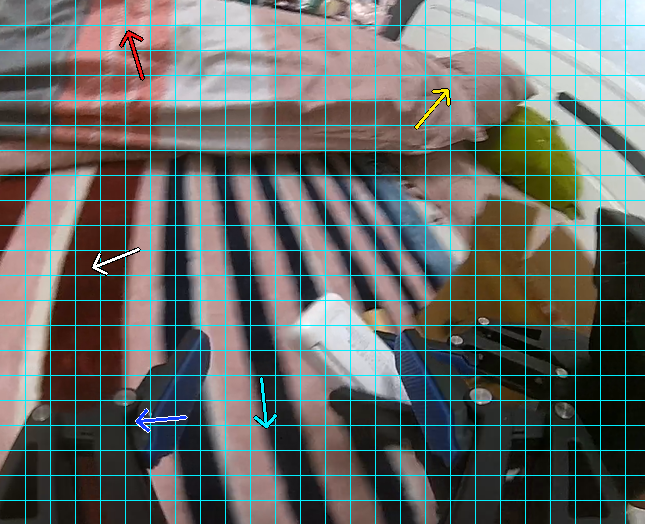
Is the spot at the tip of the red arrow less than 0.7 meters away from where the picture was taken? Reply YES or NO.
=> YES
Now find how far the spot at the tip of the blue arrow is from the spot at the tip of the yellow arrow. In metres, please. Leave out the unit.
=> 0.666
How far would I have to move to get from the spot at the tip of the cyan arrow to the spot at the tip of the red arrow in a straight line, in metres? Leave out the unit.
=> 0.538
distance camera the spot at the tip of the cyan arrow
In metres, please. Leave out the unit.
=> 0.219
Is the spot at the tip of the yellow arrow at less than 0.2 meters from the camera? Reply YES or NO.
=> NO
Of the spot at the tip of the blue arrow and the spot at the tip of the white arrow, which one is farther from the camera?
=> spot at the tip of the white arrow
